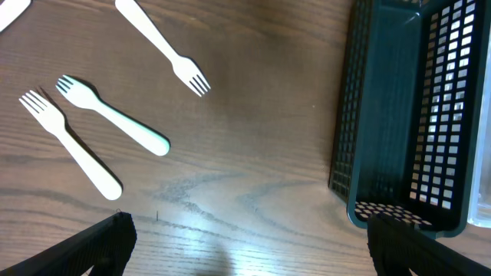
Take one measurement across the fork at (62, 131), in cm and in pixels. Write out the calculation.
Actual size ≈ 16.8 cm
Edge pixels: (28, 93), (119, 196)
Apparent size = √((119 - 28)² + (196 - 93)²) = 137 px
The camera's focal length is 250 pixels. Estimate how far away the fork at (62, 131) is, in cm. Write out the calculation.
Distance = focal length · actual size / apparent size = 250 · 16.8 / 137 = 30.7 cm
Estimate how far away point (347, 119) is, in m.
0.294
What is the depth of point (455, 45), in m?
0.286
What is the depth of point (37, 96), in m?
0.301
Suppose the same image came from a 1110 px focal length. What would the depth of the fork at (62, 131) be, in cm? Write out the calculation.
Distance = focal length · actual size / apparent size = 1110 · 16.8 / 137 = 136.1 cm
